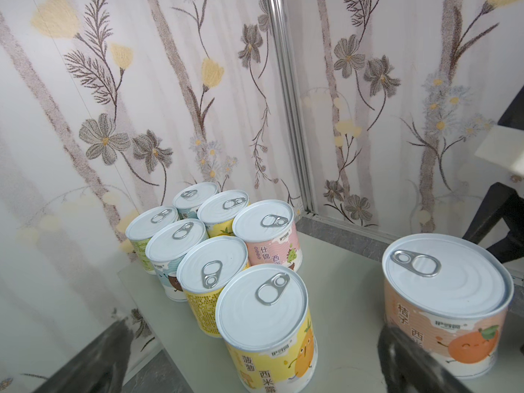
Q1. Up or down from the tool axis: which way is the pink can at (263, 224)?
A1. Down.

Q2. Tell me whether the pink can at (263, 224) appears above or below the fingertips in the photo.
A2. Above.

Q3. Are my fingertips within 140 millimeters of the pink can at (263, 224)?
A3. No.

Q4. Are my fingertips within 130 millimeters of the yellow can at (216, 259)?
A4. No.

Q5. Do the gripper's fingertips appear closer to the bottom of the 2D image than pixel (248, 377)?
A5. No.

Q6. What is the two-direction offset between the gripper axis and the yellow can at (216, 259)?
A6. Left by 35 millimeters and down by 90 millimeters.

